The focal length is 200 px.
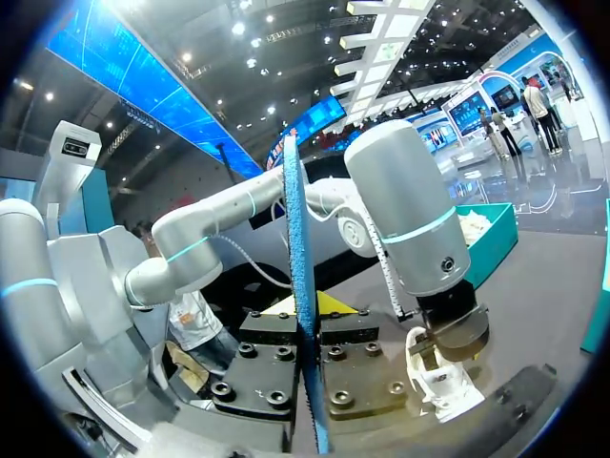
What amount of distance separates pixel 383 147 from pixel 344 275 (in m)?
2.728

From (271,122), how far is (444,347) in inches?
283.16

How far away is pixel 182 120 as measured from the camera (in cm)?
443.9

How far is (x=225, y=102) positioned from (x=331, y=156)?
4.224 meters

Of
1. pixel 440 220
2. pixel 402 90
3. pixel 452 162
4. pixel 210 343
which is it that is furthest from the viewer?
pixel 402 90

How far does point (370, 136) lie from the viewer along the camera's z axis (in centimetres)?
18.1

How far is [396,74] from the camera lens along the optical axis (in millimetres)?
5486

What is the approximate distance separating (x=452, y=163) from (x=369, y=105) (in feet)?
11.776

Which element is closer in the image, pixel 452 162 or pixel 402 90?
pixel 452 162

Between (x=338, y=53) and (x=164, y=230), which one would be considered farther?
(x=338, y=53)

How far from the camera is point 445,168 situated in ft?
16.978

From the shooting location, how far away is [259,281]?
107.71 inches

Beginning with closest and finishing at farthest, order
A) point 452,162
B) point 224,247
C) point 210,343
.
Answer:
point 210,343 < point 224,247 < point 452,162

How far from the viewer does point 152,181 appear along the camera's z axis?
17.644ft

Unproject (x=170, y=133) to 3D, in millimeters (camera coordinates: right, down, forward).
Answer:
(-4098, -2559, 4514)

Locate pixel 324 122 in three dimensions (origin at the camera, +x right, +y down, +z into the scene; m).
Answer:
(0.493, -3.155, 6.013)

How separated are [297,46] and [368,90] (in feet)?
10.616

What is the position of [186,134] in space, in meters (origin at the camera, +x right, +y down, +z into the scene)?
(-3.725, -2.604, 4.905)

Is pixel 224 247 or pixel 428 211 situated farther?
pixel 224 247

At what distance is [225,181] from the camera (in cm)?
592.4

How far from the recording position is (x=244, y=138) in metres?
6.340

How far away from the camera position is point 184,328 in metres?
1.068

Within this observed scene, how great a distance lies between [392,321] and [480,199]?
17.118ft
